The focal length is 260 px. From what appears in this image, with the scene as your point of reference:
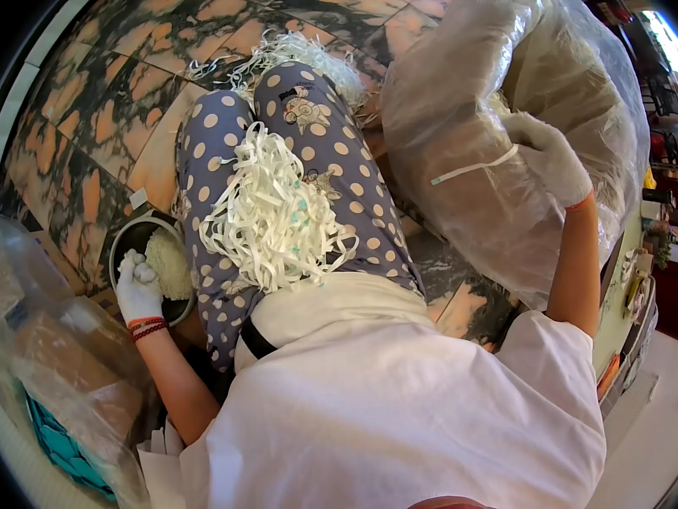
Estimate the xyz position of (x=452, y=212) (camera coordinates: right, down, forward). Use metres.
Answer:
(0.185, -0.071, 0.396)

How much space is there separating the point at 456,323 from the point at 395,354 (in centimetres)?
79.1

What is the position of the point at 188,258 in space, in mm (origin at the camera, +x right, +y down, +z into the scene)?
(-231, 3, 352)

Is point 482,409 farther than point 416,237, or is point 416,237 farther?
point 416,237

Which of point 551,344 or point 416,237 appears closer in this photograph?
point 551,344

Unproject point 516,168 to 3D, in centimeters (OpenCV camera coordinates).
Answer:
(20.9, -10.6, 24.4)

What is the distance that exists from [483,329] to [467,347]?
0.877 m

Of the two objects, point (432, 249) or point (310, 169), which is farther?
point (432, 249)

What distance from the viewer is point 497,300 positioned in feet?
3.062

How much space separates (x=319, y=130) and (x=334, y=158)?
0.042 meters

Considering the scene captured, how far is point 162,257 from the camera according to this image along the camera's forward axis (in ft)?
1.853

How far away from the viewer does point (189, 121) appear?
0.277 meters

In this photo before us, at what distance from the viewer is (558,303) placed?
0.871ft

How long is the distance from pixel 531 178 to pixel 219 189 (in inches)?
15.46

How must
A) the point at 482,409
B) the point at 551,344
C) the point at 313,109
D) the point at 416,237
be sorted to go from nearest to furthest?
the point at 482,409
the point at 551,344
the point at 313,109
the point at 416,237

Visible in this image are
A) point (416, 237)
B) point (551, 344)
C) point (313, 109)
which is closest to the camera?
point (551, 344)

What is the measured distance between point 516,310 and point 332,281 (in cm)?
105.1

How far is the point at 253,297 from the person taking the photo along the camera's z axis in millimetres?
346

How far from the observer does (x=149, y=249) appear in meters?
0.559

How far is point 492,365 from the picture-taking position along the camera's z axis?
0.216 metres

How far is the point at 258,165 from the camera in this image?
29.2 centimetres

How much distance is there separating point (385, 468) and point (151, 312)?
379 mm

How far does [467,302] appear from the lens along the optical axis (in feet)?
2.975
